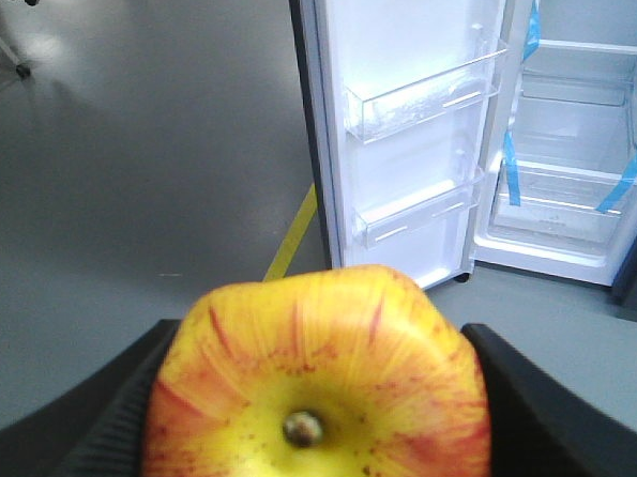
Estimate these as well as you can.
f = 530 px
lens-to-point (x=150, y=26) distance - 2.73m.
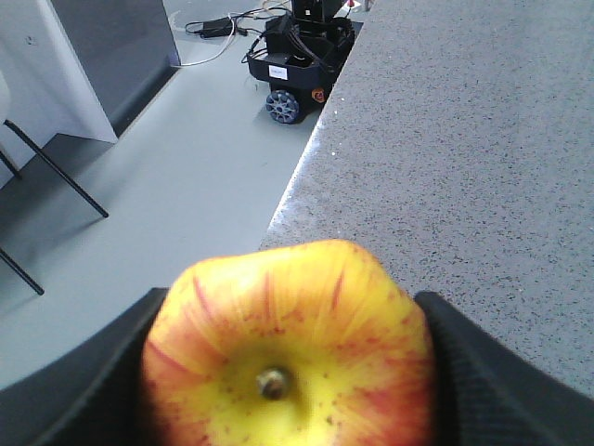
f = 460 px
lens-to-point (x=146, y=316) distance - 0.10m.
